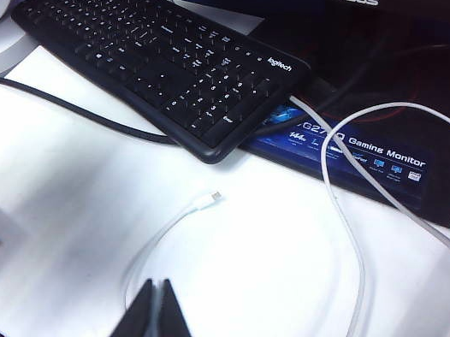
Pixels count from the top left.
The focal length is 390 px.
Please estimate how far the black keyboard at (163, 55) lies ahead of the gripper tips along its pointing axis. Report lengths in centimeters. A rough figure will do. 37
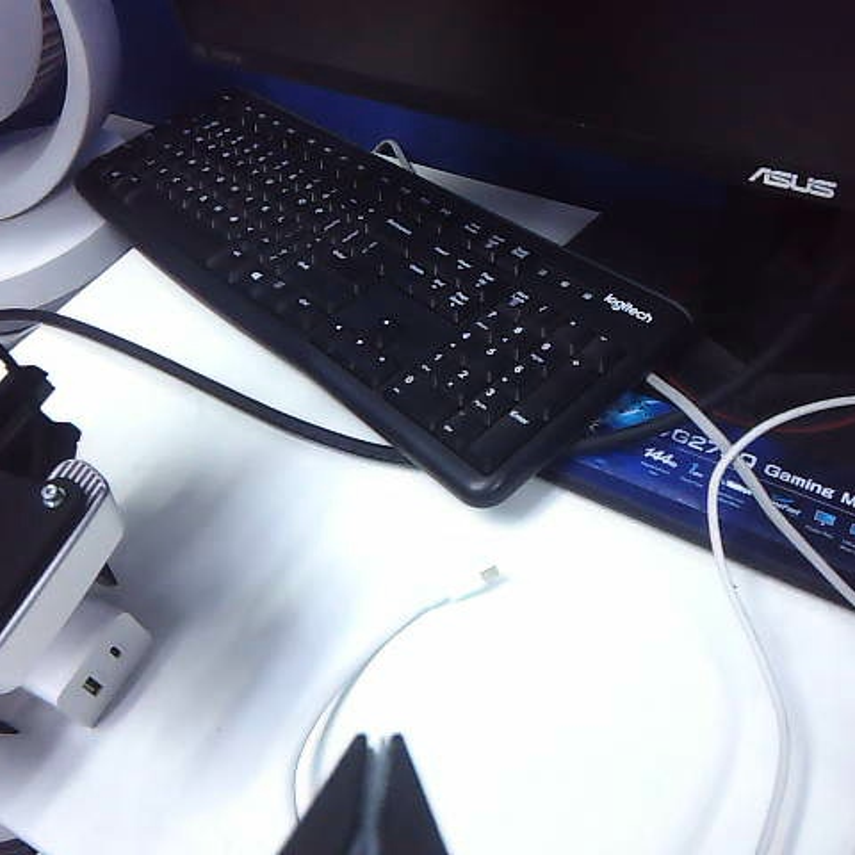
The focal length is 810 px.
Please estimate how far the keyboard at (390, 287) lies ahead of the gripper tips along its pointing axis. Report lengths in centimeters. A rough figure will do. 36
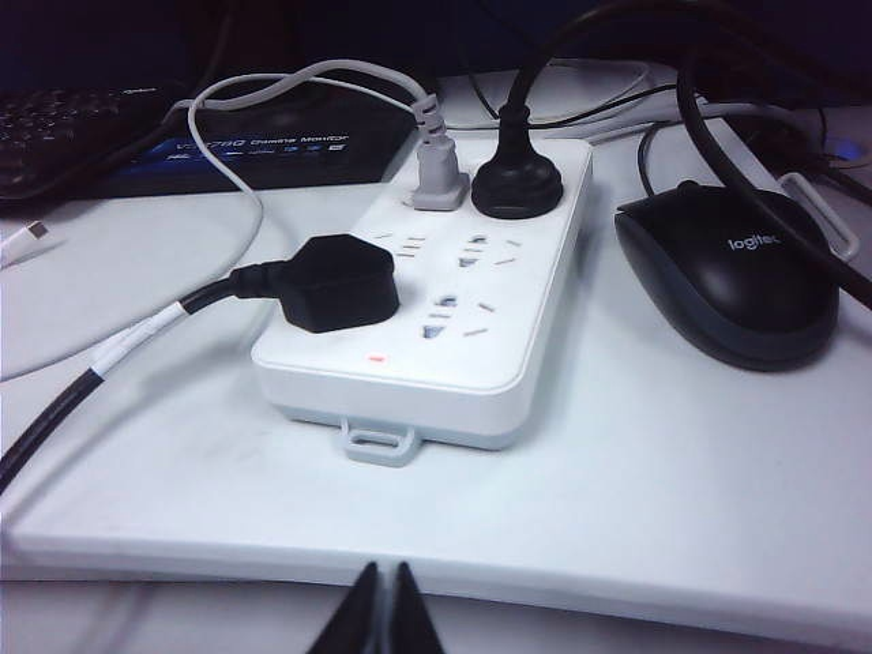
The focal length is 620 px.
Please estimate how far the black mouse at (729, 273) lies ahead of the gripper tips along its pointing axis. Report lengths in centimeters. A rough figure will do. 13
